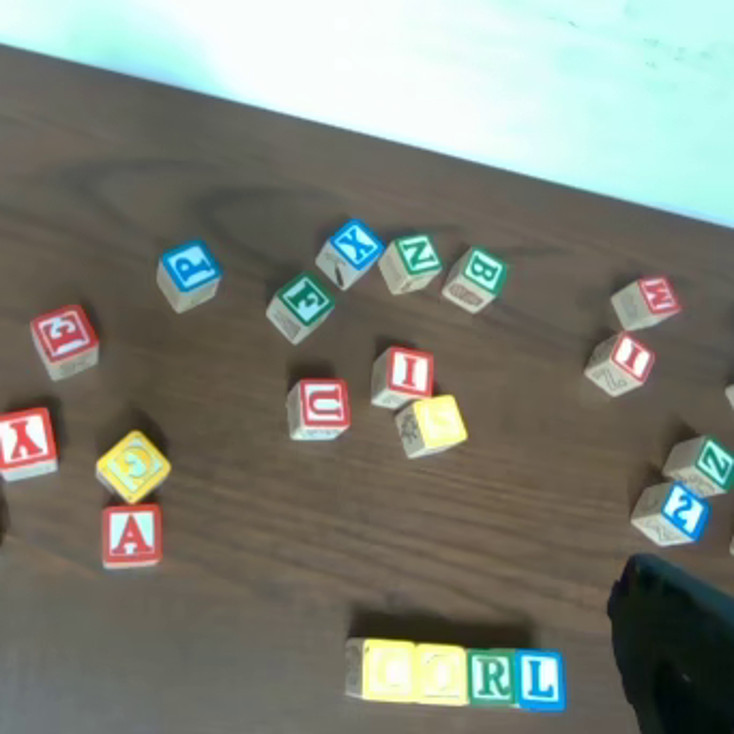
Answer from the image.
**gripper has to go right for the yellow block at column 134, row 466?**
No.

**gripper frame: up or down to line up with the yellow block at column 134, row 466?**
down

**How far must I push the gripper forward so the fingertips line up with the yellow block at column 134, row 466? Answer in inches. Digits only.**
9.6

